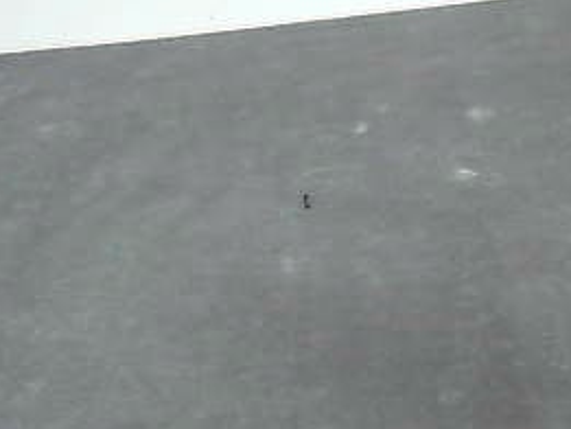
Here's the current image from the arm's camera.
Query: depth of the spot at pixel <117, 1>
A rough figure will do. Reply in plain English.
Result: Looking through the camera, the spot at pixel <117, 1> is about 27 inches away.
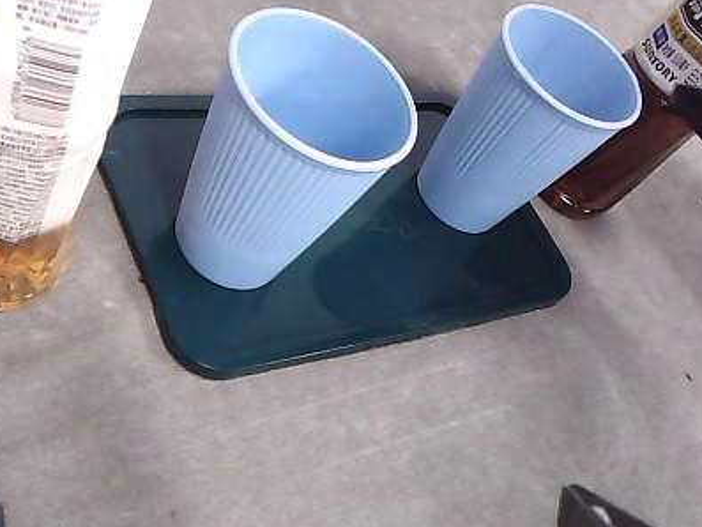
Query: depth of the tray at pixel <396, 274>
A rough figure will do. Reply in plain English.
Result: Looking through the camera, the tray at pixel <396, 274> is about 17 inches away.
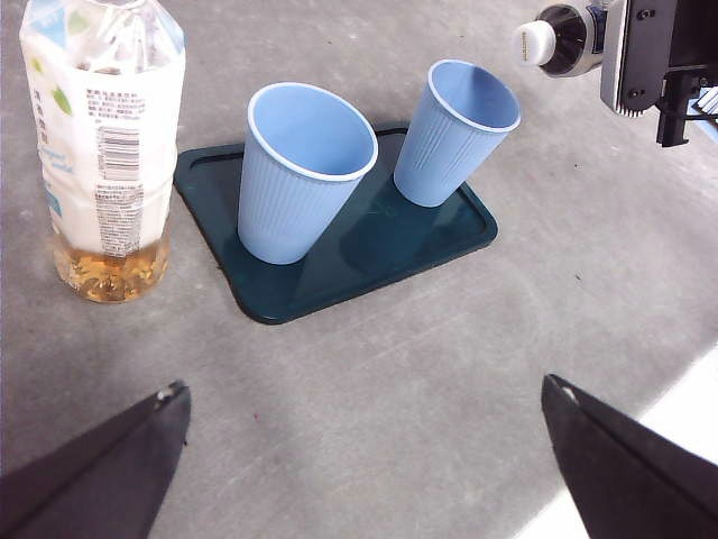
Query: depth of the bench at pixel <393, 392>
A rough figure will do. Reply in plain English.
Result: Looking through the camera, the bench at pixel <393, 392> is about 14 inches away.
